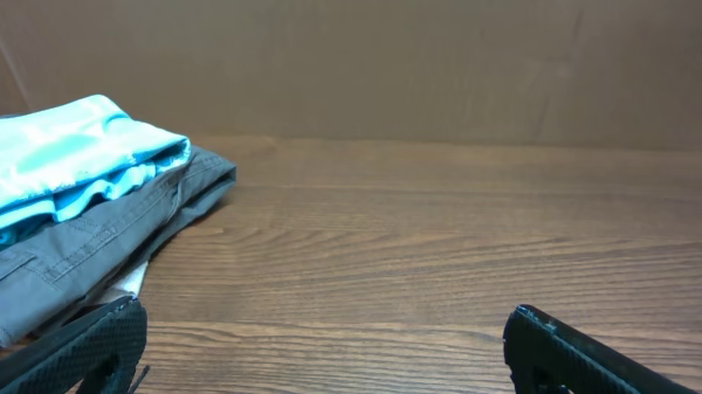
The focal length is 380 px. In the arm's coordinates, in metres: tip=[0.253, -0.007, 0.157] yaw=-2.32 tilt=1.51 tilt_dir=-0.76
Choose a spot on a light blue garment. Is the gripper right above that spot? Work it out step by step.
Light blue garment: at (50, 158)
Spot straight below the gripper: below the image
Error right in the image ≈ -0.230 m
Error up in the image ≈ 0.221 m
Image right, in the arm's axes = (cos(yaw), sin(yaw)) = (cos(-2.32), sin(-2.32)) = (-0.681, -0.732)
Image up, in the arm's axes = (-sin(yaw), cos(yaw)) = (0.732, -0.681)
Move = error right × image right + error up × image up = -0.230 × (-0.681, -0.732) + 0.221 × (0.732, -0.681) = (0.318, 0.018) m
New position = tip + move = (0.253, -0.007) + (0.318, 0.018) = (0.571, 0.011) m
Length of the move = √(0.318² + 0.018²) = 0.319 m
Lined up (within 0.02 m)? 0.319 ≥ 0.02, so no
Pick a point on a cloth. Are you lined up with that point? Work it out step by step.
Cloth: at (55, 269)
Spot straight below the gripper: below the image
Error right in the image ≈ -0.179 m
Error up in the image ≈ 0.127 m
Image right, in the arm's axes = (cos(yaw), sin(yaw)) = (cos(-2.32), sin(-2.32)) = (-0.681, -0.732)
Image up, in the arm's axes = (-sin(yaw), cos(yaw)) = (0.732, -0.681)
Move = error right × image right + error up × image up = -0.179 × (-0.681, -0.732) + 0.127 × (0.732, -0.681) = (0.215, 0.045) m
New position = tip + move = (0.253, -0.007) + (0.215, 0.045) = (0.468, 0.038) m
Length of the move = √(0.215² + 0.045²) = 0.220 m
Lined up (within 0.02 m)? 0.220 ≥ 0.02, so no
